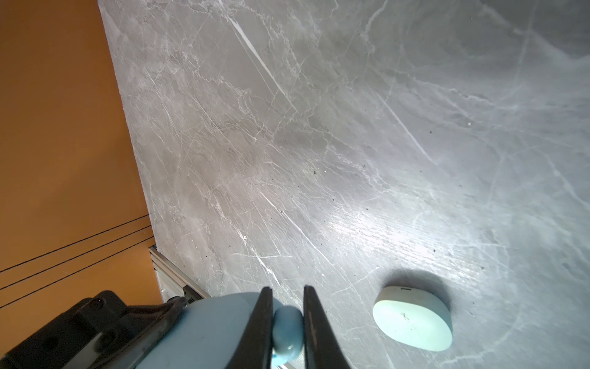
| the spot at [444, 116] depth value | 0.146 m |
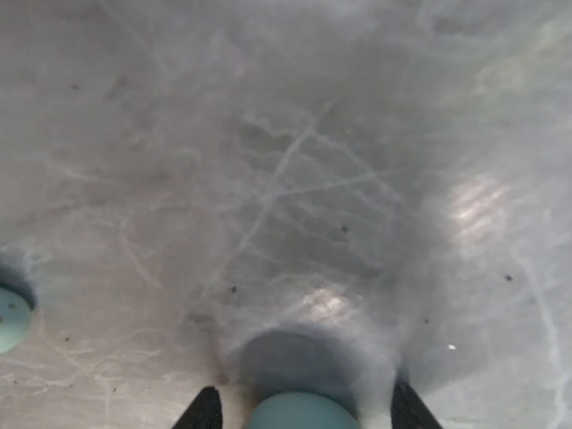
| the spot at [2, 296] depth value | 0.093 m |
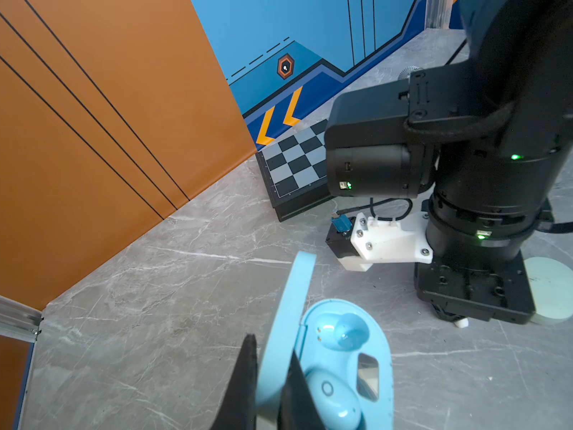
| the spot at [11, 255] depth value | 0.414 m |
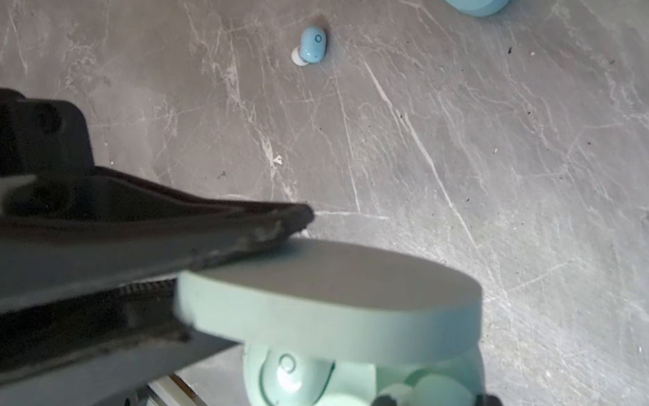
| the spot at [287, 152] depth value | 0.330 m |
